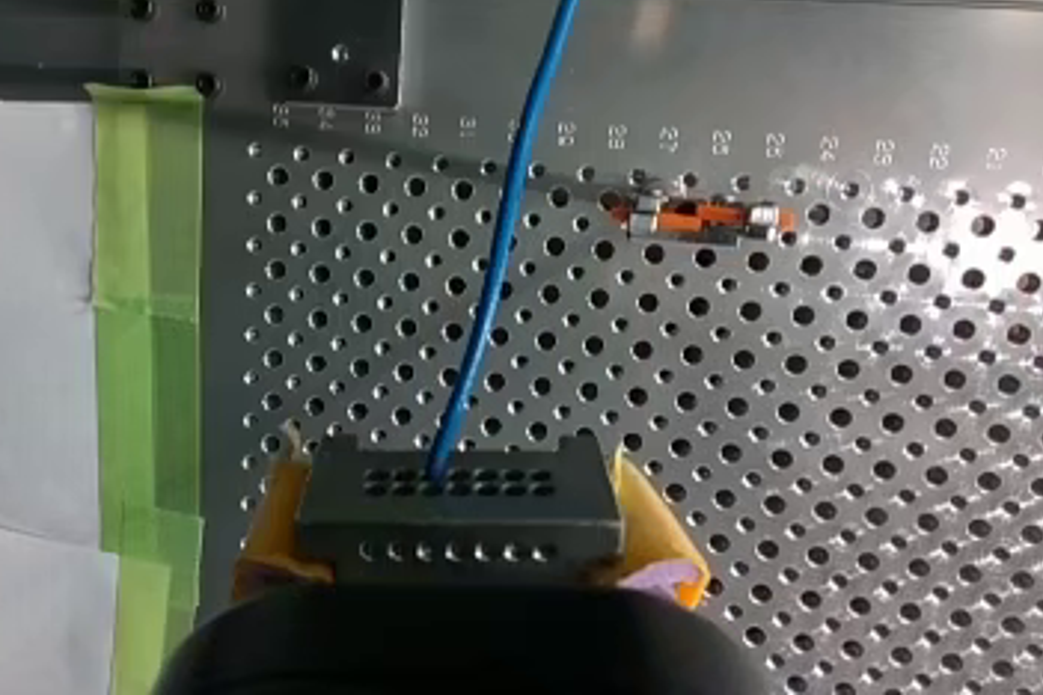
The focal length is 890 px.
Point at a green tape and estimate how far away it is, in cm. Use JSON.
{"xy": [147, 280], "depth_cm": 40.1}
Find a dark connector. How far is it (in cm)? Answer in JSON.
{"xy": [462, 518], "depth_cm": 11.1}
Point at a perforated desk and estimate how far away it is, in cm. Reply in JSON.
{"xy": [854, 473], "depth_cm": 36.7}
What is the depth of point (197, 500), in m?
0.418
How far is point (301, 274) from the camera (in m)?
0.389
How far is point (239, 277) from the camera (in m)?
0.393
